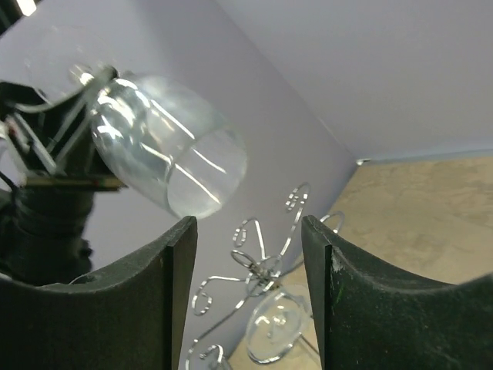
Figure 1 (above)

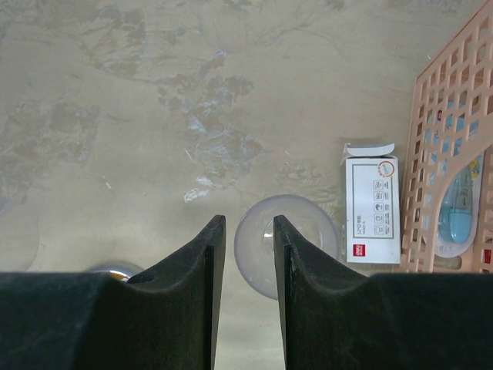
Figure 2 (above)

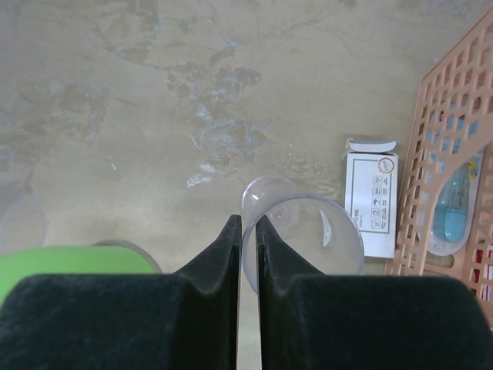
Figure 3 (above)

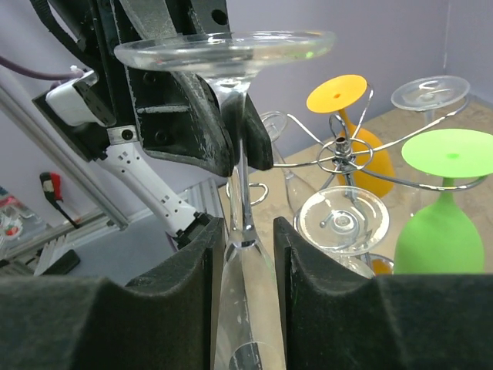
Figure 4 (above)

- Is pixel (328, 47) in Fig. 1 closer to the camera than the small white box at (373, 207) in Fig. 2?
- no
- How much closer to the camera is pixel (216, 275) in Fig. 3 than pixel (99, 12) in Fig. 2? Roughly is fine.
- 14in
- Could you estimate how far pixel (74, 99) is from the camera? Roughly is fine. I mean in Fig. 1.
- about 9in
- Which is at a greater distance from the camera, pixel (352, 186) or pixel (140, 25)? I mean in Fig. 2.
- pixel (140, 25)
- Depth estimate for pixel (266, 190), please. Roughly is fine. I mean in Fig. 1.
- about 36in
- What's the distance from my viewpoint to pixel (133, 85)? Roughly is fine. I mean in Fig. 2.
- about 16in
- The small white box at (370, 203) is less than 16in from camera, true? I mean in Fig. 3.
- yes
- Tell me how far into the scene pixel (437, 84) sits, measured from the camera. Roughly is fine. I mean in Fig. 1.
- about 24in
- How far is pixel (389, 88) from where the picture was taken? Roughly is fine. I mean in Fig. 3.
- about 15in
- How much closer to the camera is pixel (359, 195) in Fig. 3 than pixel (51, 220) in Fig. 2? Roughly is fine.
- 3in
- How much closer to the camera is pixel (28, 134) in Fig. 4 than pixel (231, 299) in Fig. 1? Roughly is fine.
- 6in
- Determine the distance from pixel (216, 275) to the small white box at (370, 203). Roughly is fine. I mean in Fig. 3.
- about 11in
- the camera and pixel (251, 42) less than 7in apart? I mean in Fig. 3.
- no
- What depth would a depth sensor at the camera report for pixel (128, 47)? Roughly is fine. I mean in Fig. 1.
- about 30in
